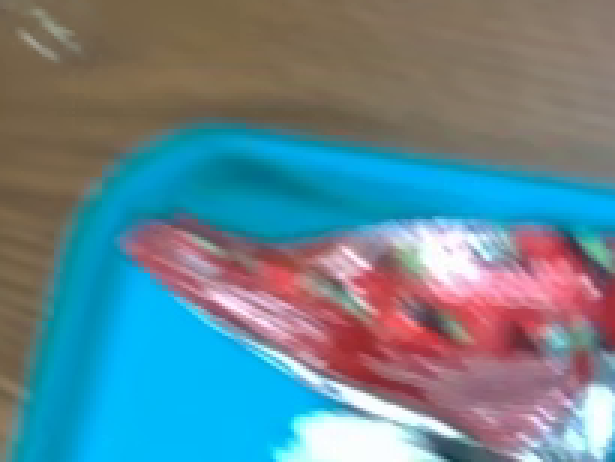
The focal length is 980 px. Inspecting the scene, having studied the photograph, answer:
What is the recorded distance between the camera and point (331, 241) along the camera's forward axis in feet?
0.87

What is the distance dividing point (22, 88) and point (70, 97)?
0.071 feet

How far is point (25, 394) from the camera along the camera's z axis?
0.968ft

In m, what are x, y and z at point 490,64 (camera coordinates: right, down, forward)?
(0.045, -0.044, 0.281)

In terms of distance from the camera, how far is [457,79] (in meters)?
0.28

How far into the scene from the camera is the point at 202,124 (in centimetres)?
30.7

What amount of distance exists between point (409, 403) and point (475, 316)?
0.03m

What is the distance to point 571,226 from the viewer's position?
25.5 cm

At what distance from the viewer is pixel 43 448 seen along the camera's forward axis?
293 millimetres

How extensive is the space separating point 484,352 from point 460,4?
9.8cm

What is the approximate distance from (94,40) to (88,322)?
97 millimetres

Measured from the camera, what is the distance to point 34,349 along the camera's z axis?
0.31m

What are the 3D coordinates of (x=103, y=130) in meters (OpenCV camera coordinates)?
(-0.067, -0.034, 0.319)

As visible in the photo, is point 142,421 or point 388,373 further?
point 142,421

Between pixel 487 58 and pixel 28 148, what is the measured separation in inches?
5.86

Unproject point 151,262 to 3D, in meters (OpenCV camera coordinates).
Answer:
(-0.043, 0.009, 0.270)

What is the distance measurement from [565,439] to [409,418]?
0.110 feet

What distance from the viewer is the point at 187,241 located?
0.863ft

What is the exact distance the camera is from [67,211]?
1.044 feet
